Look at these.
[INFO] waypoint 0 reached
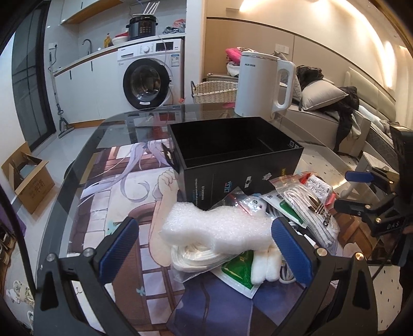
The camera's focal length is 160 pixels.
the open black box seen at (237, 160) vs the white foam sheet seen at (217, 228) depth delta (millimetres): 50
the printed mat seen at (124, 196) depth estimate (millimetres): 214
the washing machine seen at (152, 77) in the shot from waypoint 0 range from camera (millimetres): 1209
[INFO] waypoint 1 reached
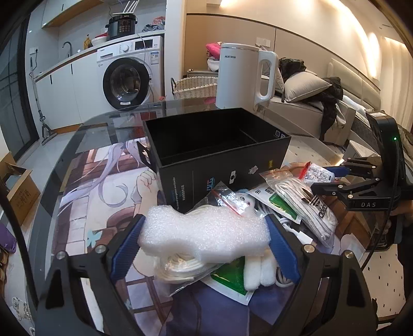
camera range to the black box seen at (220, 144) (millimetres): 294
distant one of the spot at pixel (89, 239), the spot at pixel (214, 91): spot at pixel (214, 91)
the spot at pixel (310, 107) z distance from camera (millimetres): 1127
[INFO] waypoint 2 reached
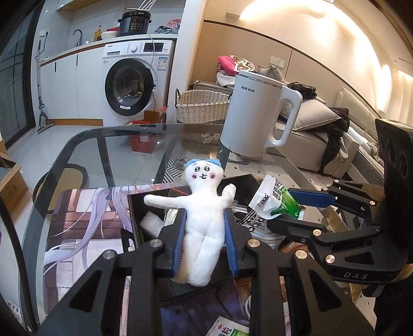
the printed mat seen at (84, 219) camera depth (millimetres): 190
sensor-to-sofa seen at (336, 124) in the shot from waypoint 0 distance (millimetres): 1037
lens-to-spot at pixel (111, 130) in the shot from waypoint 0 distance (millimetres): 406
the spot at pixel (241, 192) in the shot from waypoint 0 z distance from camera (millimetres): 193
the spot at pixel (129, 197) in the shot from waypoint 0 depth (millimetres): 214
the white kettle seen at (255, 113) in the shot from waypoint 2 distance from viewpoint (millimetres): 367
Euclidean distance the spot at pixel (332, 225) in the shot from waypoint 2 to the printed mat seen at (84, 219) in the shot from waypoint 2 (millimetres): 513
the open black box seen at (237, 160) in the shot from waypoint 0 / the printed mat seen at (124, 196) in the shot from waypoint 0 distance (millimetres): 171
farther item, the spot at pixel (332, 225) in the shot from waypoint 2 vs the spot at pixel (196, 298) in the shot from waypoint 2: spot at pixel (332, 225) in the shot from waypoint 2
